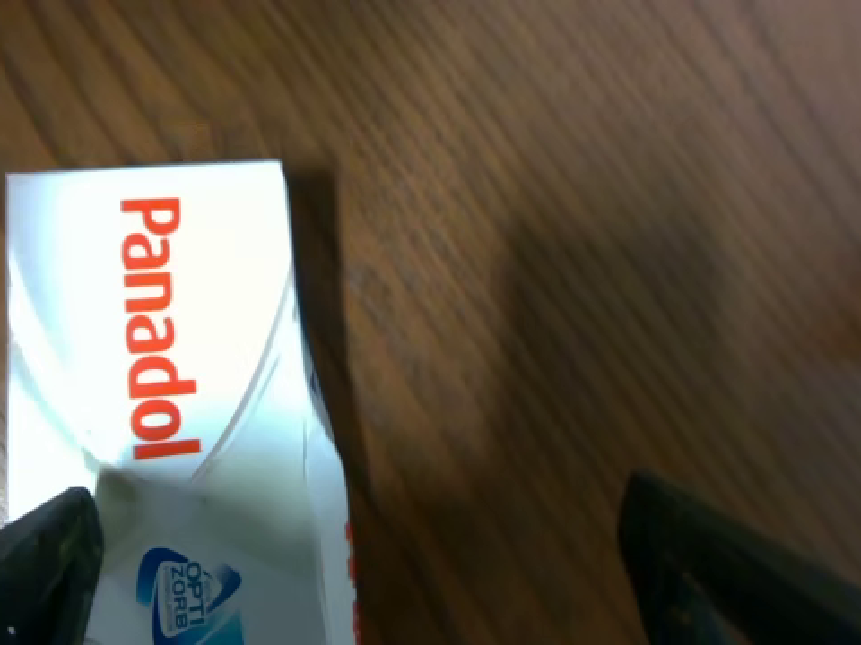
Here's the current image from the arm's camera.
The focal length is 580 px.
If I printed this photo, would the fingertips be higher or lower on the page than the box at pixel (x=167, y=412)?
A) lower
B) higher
A)
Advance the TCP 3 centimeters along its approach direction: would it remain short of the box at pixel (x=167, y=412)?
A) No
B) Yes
A)
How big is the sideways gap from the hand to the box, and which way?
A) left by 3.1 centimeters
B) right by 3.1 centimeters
A)
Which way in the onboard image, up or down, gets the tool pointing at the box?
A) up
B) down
A)
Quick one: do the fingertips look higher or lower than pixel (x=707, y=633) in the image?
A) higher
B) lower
A)
